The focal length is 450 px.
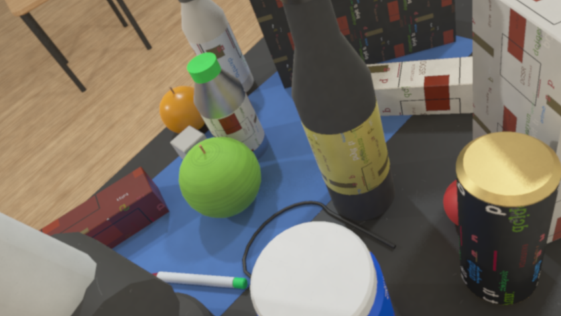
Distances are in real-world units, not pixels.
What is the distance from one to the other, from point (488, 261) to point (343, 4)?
313 mm

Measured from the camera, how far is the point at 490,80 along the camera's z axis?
0.311m

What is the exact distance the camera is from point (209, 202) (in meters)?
0.416

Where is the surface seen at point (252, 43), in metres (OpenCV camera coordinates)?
(-0.126, -0.513, 2.028)

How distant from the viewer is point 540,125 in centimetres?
27.3

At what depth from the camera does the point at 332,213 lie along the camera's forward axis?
422 millimetres

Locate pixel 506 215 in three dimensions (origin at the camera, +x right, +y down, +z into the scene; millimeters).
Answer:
(121, 31, 244)

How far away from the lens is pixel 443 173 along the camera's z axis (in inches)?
16.46

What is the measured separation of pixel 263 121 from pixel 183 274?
0.206m

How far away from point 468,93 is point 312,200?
18.2 cm

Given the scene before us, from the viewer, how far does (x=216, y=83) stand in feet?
1.429

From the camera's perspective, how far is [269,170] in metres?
0.487

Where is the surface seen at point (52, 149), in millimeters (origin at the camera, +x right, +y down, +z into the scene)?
(-983, -35, 1960)

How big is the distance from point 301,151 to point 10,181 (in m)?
1.826

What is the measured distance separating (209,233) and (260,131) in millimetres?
121

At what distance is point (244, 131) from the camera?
18.57 inches

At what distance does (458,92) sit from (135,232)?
360 millimetres

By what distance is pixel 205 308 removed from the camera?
1.202 ft
